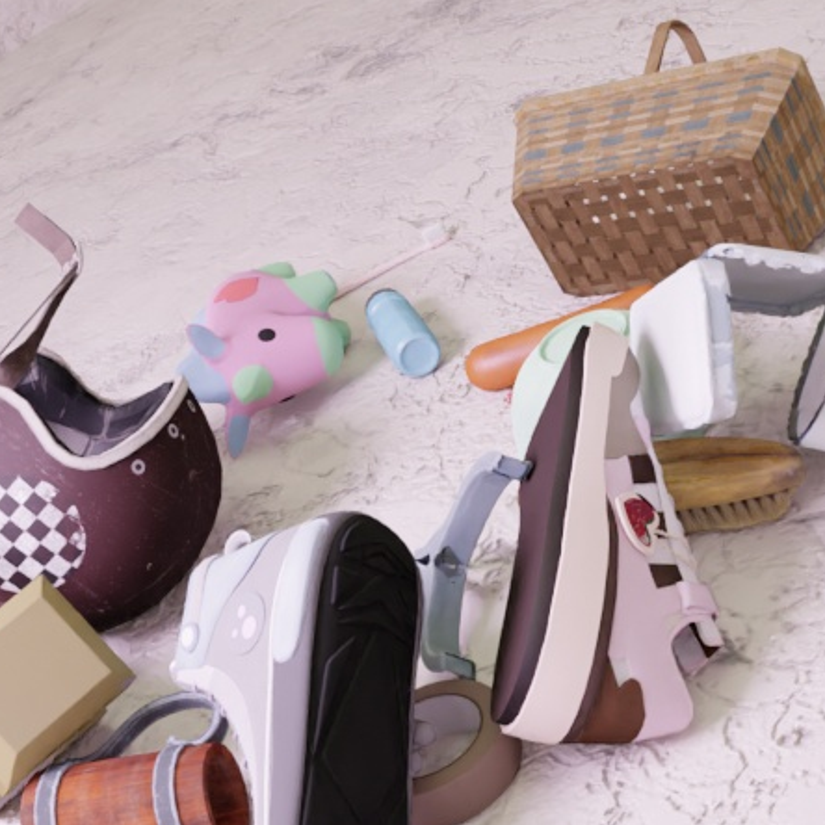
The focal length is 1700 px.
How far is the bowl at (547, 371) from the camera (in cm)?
118.8
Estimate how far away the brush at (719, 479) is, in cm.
108.2
